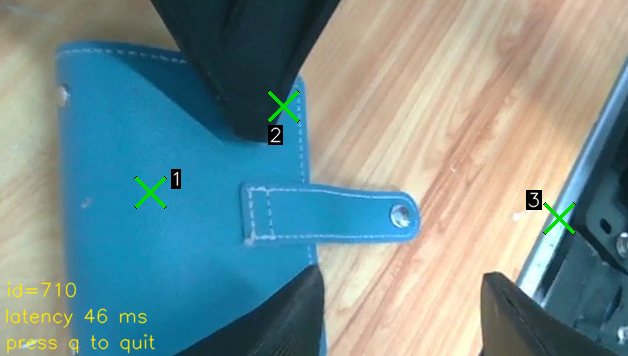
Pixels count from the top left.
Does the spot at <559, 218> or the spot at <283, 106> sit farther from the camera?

the spot at <559, 218>

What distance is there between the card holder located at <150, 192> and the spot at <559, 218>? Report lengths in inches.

8.3 in

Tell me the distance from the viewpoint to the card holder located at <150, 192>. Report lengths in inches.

6.9 in

